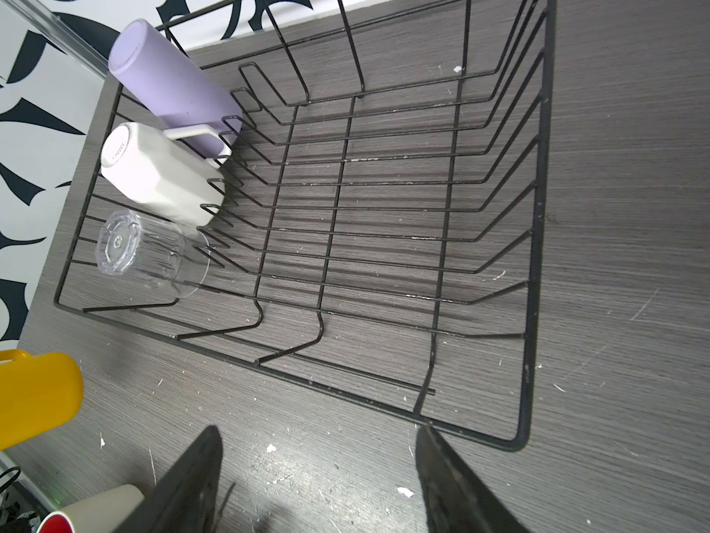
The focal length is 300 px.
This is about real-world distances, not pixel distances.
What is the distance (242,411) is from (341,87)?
37.6 centimetres

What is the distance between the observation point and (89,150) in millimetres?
526

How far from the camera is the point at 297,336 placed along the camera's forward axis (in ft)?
1.03

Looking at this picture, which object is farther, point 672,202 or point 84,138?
point 84,138

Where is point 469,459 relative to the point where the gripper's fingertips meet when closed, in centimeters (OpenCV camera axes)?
(10.1, 9.4, 15.6)

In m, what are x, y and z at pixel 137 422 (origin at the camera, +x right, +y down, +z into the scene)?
(-0.288, 0.193, 0.363)

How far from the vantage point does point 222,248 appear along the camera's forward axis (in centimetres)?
36.3

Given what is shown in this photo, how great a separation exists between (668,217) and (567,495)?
0.20 metres

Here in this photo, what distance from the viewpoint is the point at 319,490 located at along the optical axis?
10.97 inches

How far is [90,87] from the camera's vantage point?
0.58m

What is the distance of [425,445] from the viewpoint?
0.09m

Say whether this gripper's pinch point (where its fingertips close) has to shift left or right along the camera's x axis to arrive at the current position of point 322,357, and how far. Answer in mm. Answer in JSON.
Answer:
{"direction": "left", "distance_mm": 25}

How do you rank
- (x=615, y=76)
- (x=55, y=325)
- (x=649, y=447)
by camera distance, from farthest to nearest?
(x=55, y=325)
(x=615, y=76)
(x=649, y=447)

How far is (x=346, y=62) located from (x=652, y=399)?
41.6 cm

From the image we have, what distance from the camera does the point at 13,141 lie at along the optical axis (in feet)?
1.59

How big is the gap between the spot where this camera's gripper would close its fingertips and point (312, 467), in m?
0.23

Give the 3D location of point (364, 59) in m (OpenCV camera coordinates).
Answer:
(0.009, -0.237, 0.370)

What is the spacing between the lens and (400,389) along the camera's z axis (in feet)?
0.91

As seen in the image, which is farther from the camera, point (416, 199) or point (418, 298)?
point (416, 199)

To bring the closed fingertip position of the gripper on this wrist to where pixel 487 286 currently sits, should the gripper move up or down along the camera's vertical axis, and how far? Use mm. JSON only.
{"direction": "up", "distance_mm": 35}

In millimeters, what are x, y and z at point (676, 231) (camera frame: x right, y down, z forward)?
(232, -24, 246)

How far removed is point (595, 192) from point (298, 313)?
0.28 metres

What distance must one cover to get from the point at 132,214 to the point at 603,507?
448 millimetres

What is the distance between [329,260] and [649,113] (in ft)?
0.95

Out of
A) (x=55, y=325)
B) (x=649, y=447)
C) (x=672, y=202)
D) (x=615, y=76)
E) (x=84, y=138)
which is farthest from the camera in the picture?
(x=84, y=138)

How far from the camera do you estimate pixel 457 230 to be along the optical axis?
29.0cm

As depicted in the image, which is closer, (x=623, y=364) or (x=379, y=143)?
(x=623, y=364)
